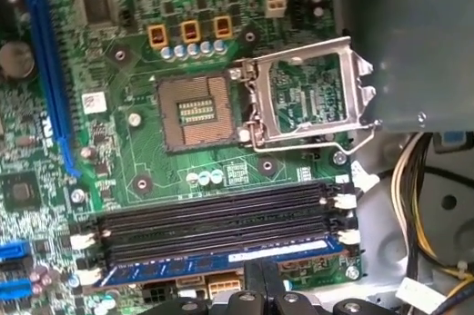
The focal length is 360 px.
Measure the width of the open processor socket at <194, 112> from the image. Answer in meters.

Around 0.039 meters.

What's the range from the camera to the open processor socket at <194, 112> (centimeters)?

Around 20.9 centimeters.

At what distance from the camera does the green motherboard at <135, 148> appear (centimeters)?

Around 21.1 centimeters.

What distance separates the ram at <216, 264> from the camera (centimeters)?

Around 19.2 centimeters.

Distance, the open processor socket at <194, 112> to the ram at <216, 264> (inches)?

Around 3.4 inches.

